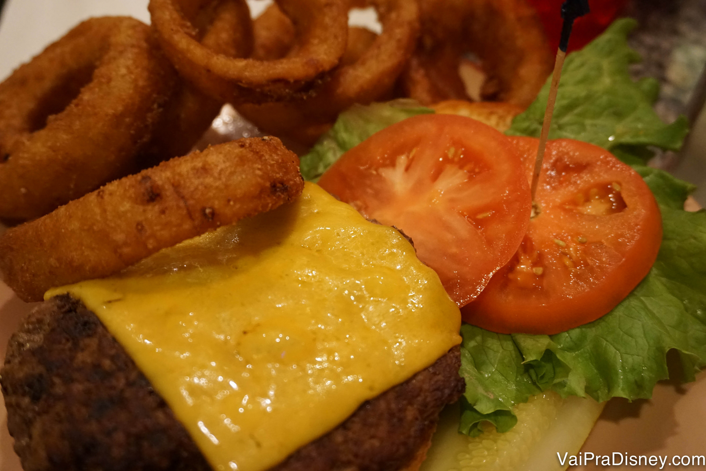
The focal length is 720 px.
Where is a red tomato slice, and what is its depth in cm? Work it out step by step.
Pixel: (441, 195)
Opposite edges: (361, 144), (520, 241)
Size in pixels = √((520 - 361)² + (241 - 144)²) = 186 px
Actual size ≈ 6.5 cm
Depth = focal length × actual size / size in pixels = 720 × 6.5 / 186 = 25.2 cm
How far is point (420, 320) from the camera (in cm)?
20.6
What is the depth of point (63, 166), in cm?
27.5
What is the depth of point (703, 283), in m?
0.252
